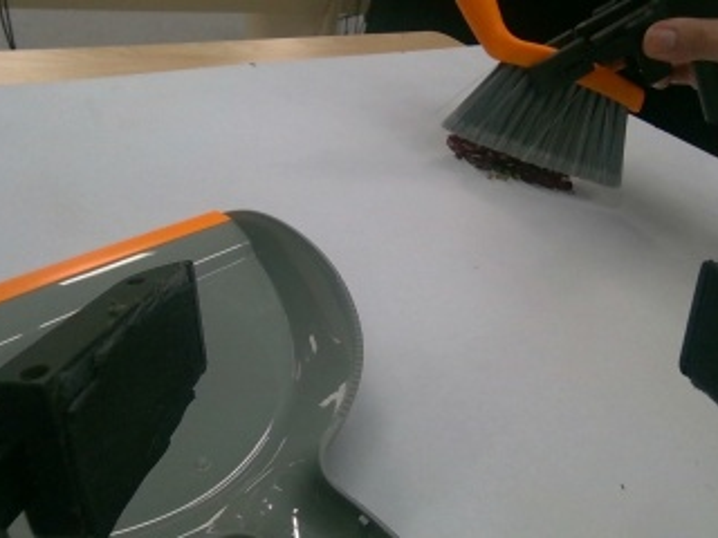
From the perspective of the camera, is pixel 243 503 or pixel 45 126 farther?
pixel 45 126

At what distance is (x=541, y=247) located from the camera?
31.1 cm

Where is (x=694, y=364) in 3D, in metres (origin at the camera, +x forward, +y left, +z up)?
(0.086, -0.062, -0.018)

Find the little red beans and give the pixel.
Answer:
(503,164)

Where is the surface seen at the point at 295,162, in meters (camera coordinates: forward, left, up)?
(0.325, 0.042, 0.071)

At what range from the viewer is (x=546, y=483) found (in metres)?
0.187

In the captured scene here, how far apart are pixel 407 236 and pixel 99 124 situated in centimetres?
20.4

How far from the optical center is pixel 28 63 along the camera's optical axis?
36.9 cm

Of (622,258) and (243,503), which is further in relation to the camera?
(622,258)

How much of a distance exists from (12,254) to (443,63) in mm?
488

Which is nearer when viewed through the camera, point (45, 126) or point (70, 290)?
point (70, 290)

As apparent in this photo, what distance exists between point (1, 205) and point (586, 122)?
35.5cm

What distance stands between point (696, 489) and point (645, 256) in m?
0.179

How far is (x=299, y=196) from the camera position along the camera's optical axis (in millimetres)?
297

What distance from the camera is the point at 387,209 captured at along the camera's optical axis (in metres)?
0.306

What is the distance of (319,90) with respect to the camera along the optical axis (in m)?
0.424

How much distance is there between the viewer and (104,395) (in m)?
0.063

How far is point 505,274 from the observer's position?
28.3cm
